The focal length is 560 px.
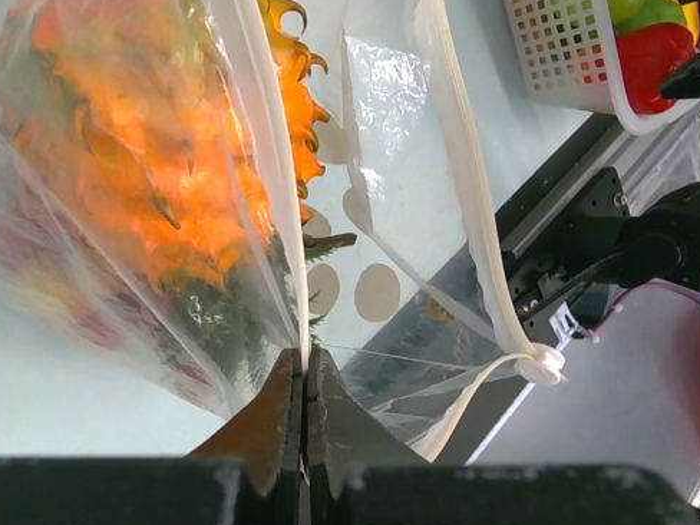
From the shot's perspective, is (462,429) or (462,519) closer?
(462,519)

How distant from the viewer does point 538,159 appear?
53.7cm

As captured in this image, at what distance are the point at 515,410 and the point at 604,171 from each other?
0.256 metres

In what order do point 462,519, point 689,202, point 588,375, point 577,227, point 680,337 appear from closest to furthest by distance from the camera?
1. point 462,519
2. point 689,202
3. point 577,227
4. point 588,375
5. point 680,337

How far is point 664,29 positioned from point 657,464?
529 millimetres

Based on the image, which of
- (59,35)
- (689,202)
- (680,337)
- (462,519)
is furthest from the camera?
(680,337)

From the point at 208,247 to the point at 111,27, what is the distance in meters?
0.059

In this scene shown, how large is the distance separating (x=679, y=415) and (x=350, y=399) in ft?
2.526

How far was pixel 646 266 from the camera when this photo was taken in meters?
0.464

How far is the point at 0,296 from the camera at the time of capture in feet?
0.909

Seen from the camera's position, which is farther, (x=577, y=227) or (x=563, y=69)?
(x=577, y=227)

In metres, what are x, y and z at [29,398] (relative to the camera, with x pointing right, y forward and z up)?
(-0.177, 0.292, -0.074)

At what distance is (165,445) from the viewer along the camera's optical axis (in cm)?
34.0

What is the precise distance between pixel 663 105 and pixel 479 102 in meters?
0.134

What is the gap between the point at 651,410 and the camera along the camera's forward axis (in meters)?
0.689

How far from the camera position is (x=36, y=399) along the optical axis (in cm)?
29.4

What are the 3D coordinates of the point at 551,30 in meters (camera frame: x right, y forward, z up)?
(0.154, 0.451, 0.178)

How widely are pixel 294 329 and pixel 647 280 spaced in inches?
16.56

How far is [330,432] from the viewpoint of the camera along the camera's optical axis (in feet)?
0.293

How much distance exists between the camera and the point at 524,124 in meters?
0.521

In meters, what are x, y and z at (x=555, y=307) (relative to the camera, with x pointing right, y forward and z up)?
(0.200, 0.558, -0.045)

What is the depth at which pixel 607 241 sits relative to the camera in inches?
19.65

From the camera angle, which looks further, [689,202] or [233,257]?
[689,202]
